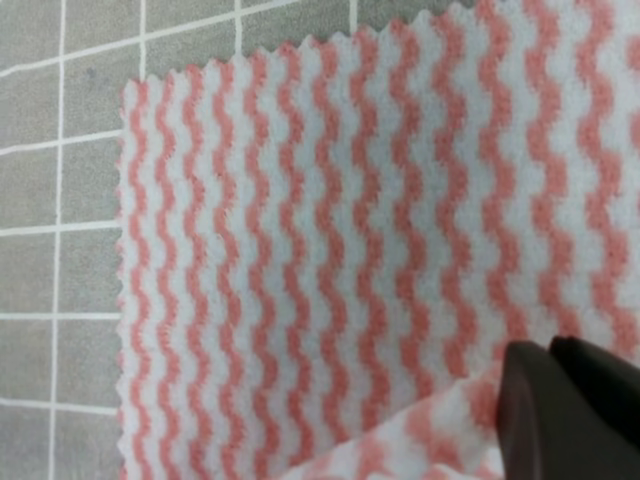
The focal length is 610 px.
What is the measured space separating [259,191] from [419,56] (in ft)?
0.241

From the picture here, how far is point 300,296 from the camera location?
0.217 metres

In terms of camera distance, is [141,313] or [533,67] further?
[141,313]

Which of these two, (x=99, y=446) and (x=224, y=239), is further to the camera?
(x=99, y=446)

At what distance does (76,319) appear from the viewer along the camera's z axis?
26.7cm

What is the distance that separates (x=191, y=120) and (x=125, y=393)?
115mm

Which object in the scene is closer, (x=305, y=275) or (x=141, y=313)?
(x=305, y=275)

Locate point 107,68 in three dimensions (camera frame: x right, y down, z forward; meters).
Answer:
(-0.089, -0.083, 0.270)

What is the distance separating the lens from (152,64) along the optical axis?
0.258 meters

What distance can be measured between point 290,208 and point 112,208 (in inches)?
3.48

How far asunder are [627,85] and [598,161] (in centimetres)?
2.3

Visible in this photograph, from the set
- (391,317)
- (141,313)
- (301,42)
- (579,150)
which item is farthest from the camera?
(141,313)

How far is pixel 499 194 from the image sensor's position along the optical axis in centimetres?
18.8

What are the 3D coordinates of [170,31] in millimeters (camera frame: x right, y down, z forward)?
(-58, -94, 255)

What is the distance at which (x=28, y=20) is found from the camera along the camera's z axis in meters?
0.296

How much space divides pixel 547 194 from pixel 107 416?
7.53 inches

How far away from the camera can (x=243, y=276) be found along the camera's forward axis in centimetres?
22.8

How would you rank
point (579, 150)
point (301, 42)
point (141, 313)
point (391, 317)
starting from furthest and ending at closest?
point (141, 313) > point (301, 42) > point (391, 317) > point (579, 150)

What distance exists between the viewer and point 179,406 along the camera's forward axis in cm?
23.8

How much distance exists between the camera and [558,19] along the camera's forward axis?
185mm

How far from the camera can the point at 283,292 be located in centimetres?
22.0

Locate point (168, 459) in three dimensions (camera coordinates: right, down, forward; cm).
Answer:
(-5.5, 7.9, 23.9)

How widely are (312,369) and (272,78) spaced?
0.109m
